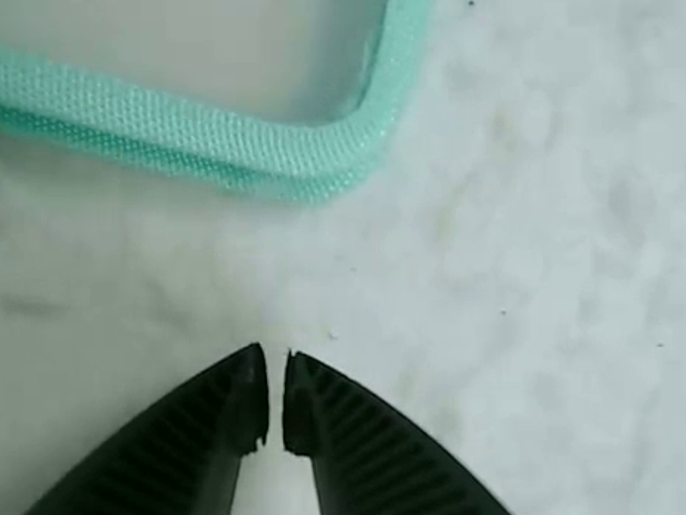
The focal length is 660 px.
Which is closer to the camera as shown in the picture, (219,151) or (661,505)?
(219,151)

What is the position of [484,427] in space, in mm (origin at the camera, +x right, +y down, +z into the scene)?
(38, 45, 177)

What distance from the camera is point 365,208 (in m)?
0.17

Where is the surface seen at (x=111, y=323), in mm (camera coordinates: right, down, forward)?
(-54, 16, 155)

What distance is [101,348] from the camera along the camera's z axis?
15.3 centimetres

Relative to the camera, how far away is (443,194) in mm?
182

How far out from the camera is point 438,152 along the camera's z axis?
0.18 meters

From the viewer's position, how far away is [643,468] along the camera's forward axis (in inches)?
7.42

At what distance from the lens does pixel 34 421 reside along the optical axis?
149 millimetres

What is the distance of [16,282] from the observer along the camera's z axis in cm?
15.2

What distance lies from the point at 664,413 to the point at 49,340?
0.17 meters

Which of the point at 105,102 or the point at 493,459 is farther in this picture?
the point at 493,459

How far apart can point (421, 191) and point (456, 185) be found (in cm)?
1.0

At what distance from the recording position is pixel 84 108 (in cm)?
14.7

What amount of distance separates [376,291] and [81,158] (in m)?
0.08

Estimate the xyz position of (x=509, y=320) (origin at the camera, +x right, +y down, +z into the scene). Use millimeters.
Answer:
(45, 17, 182)

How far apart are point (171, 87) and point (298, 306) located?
62mm

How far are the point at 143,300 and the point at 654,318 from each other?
0.14 meters

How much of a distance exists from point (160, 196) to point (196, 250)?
1.6cm

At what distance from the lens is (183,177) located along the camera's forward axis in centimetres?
16.4
